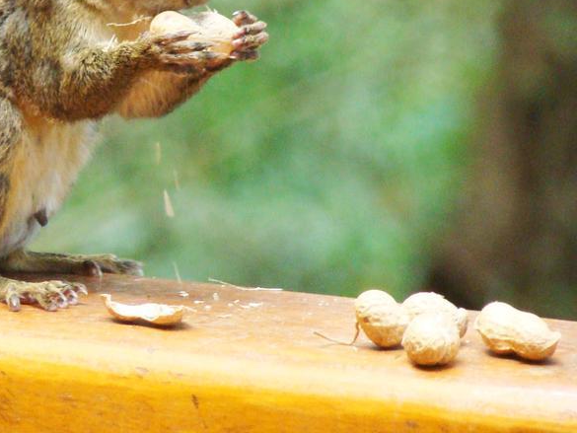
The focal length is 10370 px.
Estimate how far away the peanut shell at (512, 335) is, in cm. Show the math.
Opposite edges: (475, 319), (556, 350)
True size ~ 2.8 cm
Size in pixels = sqrt((556 - 475)**2 + (350 - 319)**2) = 87 px
Distance from the camera = focal length * true size / size in pixels = 10370 * 2.8 / 87 = 333.7 cm
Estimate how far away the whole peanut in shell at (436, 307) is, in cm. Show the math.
Opposite edges: (402, 302), (468, 320)
True size ~ 2.2 cm
Size in pixels = sqrt((468 - 402)**2 + (320 - 302)**2) = 68 px
Distance from the camera = focal length * true size / size in pixels = 10370 * 2.2 / 68 = 335.5 cm
